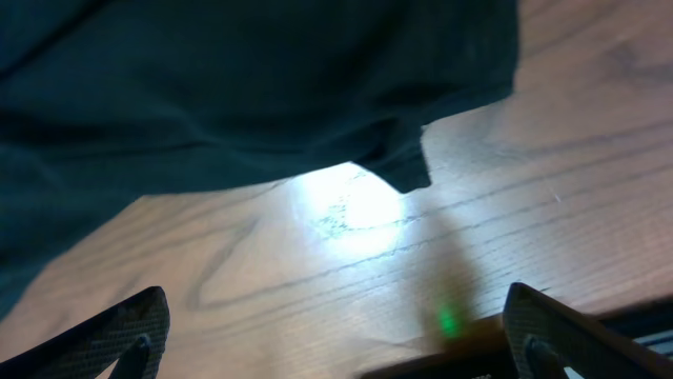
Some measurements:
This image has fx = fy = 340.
Say whether the arm needs to shift left or right to align with the black fabric at (171, 96).
left
Compute the depth of the black fabric at (171, 96) in camera coordinates.
6.8 inches
